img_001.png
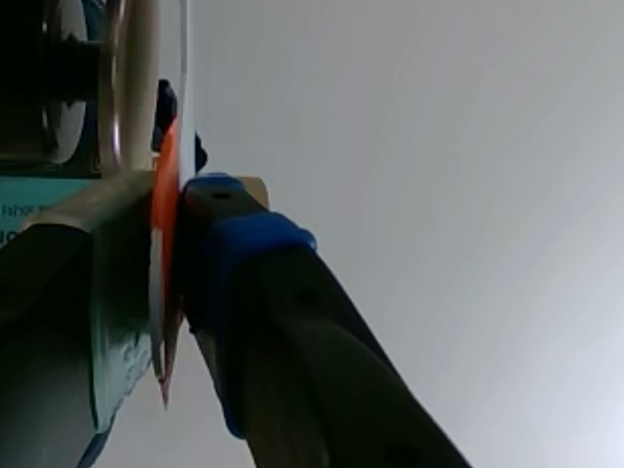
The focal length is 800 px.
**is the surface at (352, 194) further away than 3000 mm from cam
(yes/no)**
no

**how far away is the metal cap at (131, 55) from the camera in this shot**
About 139 mm.

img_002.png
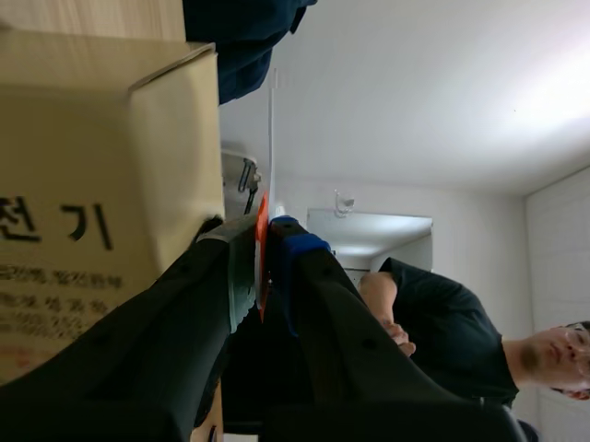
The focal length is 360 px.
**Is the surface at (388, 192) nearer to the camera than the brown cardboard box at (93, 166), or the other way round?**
Pretty sure it's the brown cardboard box at (93, 166).

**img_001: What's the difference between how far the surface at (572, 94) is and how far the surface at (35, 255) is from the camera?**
Roughly 978 mm.

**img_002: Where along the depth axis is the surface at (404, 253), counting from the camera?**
The surface at (404, 253) sits about 2868 mm away.

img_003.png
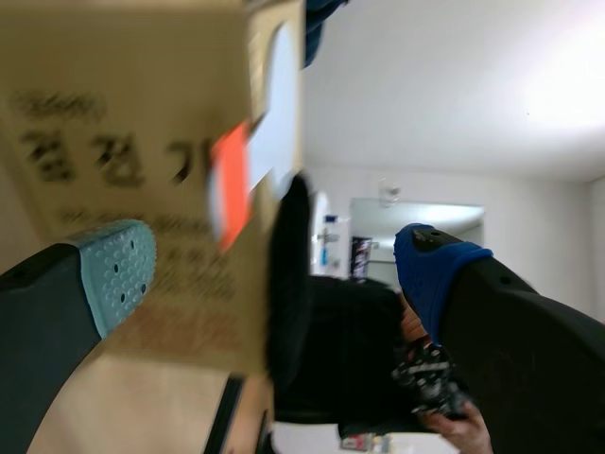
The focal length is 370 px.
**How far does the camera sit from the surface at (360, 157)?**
It's about 2343 mm away.

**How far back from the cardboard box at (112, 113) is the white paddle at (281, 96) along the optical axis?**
23 mm behind.

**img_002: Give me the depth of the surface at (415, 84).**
The surface at (415, 84) sits about 1424 mm away.

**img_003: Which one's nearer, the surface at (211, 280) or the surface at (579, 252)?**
The surface at (211, 280) is nearer.

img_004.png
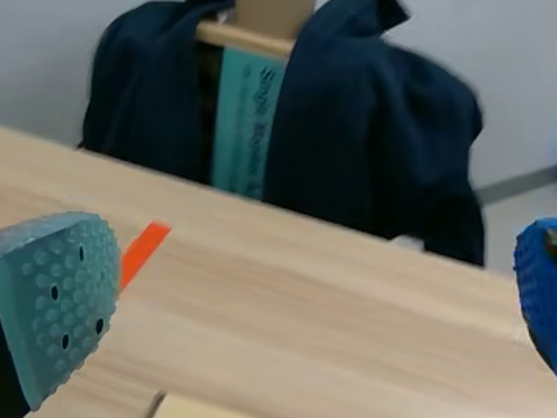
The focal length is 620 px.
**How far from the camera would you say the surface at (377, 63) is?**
Roughly 597 mm from the viewpoint.

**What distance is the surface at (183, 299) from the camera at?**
Maybe 497 mm.

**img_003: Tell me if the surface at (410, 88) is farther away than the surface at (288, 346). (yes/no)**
yes

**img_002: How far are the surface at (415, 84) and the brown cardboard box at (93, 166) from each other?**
It comes to 1500 mm.

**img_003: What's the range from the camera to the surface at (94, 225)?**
It's about 153 mm away.

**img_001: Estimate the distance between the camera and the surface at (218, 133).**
Roughly 1084 mm from the viewpoint.

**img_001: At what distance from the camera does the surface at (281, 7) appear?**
The depth is 959 mm.

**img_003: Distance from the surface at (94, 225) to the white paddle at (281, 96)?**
It comes to 94 mm.

